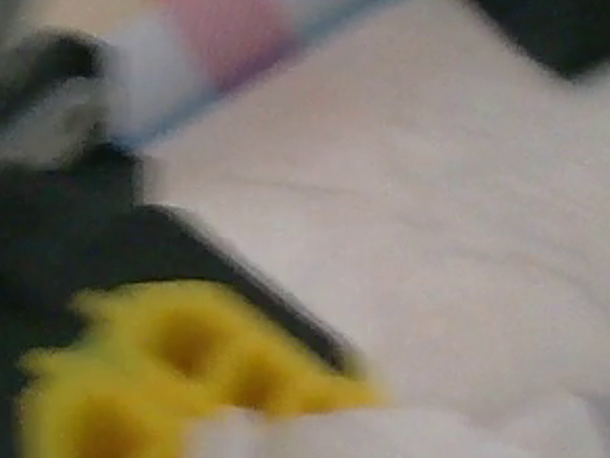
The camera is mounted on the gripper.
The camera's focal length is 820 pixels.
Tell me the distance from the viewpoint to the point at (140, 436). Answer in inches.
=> 4.0 in
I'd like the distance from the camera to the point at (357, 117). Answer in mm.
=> 599 mm
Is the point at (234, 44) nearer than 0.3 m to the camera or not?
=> No
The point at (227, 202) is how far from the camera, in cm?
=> 59.8 cm
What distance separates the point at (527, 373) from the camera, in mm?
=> 405 mm
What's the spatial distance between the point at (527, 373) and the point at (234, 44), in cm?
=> 43.3 cm
